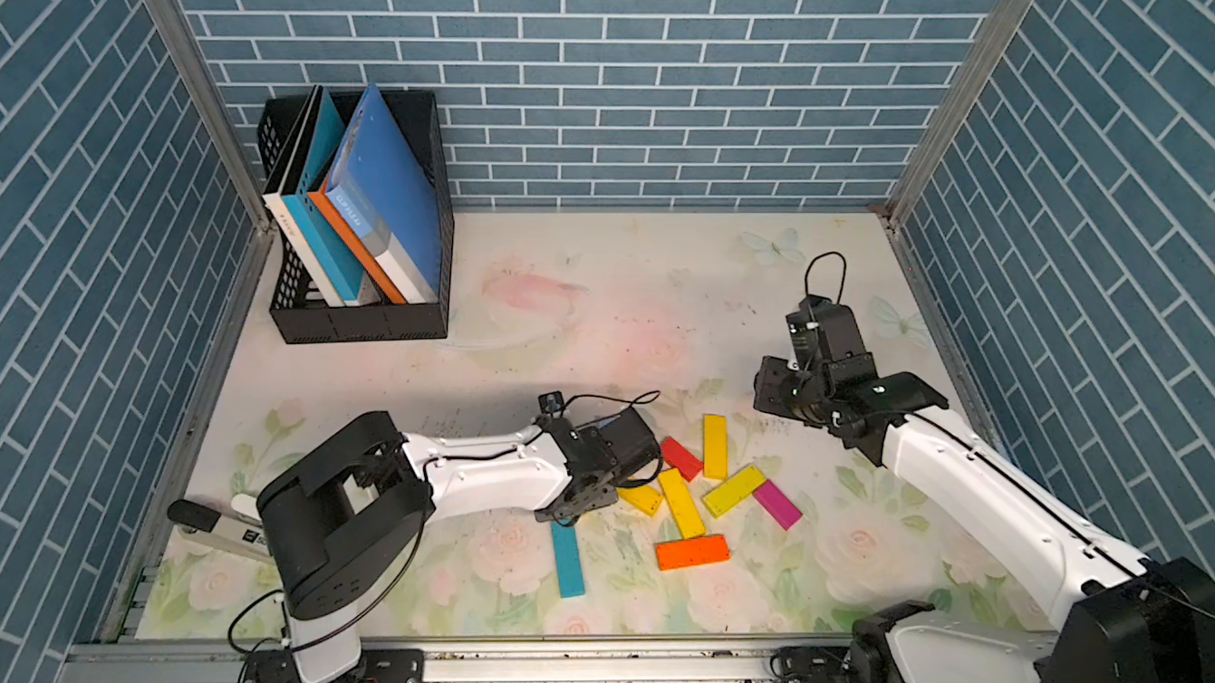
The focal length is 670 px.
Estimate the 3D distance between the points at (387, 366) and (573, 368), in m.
0.289
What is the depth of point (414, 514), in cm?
45.4
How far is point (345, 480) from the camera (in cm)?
53.3
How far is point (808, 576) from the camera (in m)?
0.839
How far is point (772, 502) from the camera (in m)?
0.884
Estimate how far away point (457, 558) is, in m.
0.849
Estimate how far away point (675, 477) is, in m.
0.908
